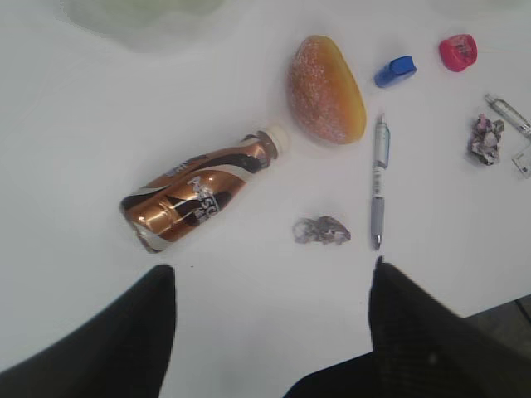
Query: If a box is put right beside the bottle at 168,207 on its right-hand side in the picture, is it horizontally closer to the bread at 327,105 than the bottle at 168,207 is?
Result: Yes.
Query: If x-coordinates increased from the right edge toward the left edge, would the bottle at 168,207 have a lower x-coordinate than the white cap at 280,140?
Result: No.
Query: If the photo were flipped upside down, which of the white cap at 280,140 or the bottle at 168,207 would end up nearer the top edge?
Result: The bottle.
